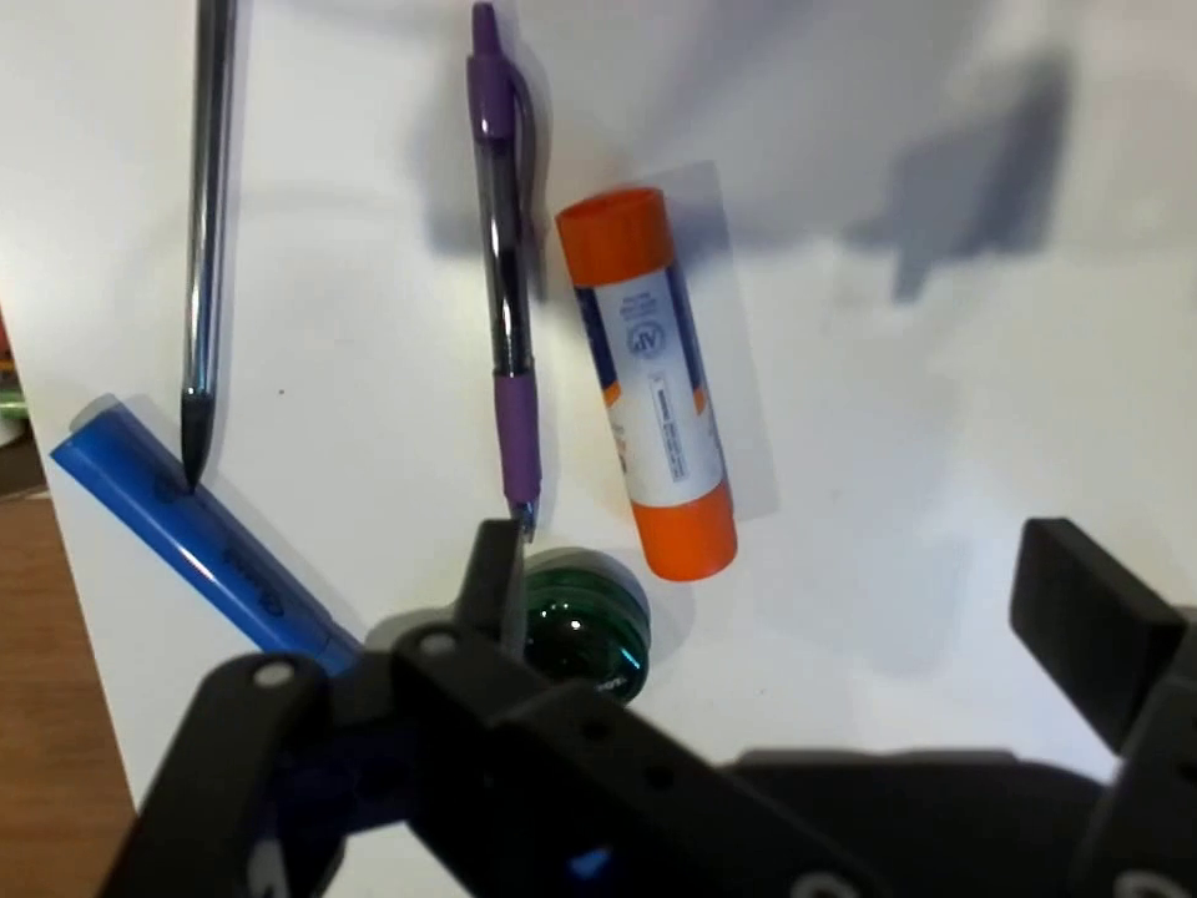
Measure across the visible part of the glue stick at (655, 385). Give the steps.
Actual span ≈ 2.7 cm
Opposite edges: (602, 398), (703, 374)
Apparent span = √((703 - 602)² + (398 - 374)²) = 104 px
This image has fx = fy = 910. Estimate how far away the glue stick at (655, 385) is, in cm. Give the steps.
Distance = focal length × actual span / apparent span = 910 × 2.7 / 104 = 23.6 cm
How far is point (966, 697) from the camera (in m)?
0.316
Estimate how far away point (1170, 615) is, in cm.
12.6
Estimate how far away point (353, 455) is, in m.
0.275
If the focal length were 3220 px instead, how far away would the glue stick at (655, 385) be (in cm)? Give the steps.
Distance = focal length × actual span / apparent span = 3220 × 2.7 / 104 = 83.6 cm
